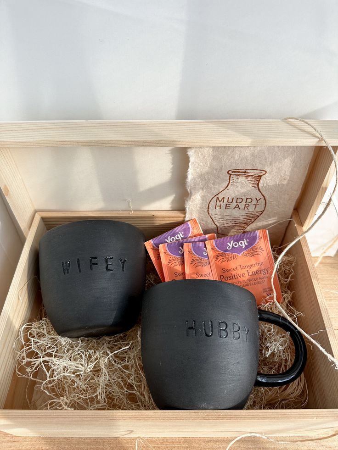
Operator: How far is the mug with wifey text located at <92, 276> from me, looking through this camera? Answer in cm.
Robot: 47.6
Operator: From the camera, how far is the orange tea packet located at <245, 263>? Answer in cm.
Robot: 53.7
Operator: Measure the straight-line distance from the black ceramic mug located at <207, 344> to the mug with wifey text located at <92, 276>. Answer in cm.
Robot: 11.2
Operator: The spot at pixel <219, 214> is how far from the camera? Answer in cm.
Robot: 55.4
Operator: distance from camera to the black ceramic mug located at <207, 344>? Answer in cm.
Robot: 43.5
Operator: So is the spot at pixel <151, 139> further from the camera than 20 cm, would you say?
Robot: Yes.
